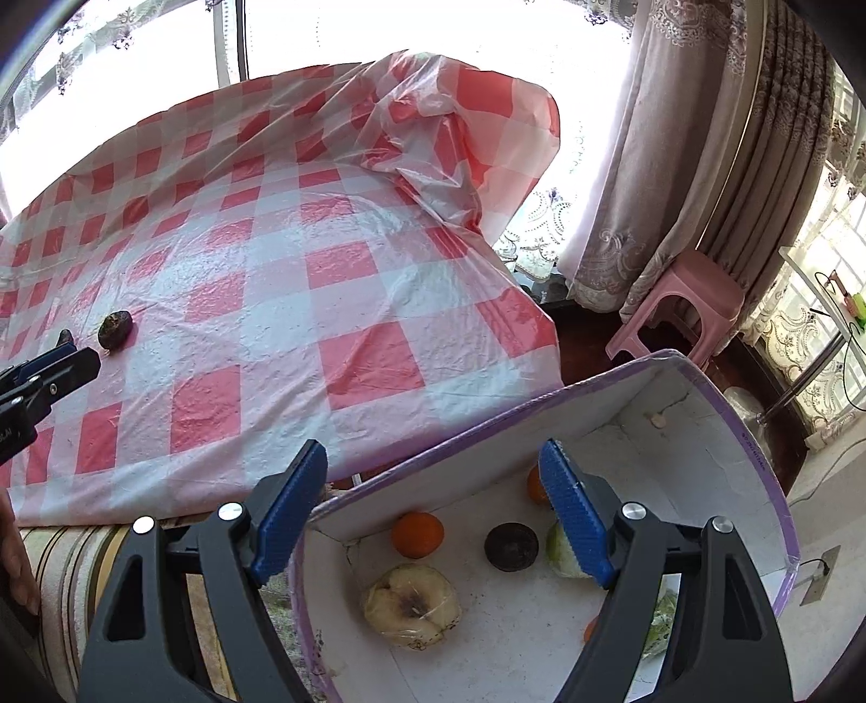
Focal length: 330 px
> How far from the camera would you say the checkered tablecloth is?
264 millimeters
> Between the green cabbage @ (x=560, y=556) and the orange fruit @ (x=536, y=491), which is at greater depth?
the orange fruit
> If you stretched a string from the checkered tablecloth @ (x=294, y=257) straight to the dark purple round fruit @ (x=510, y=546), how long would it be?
292 millimeters
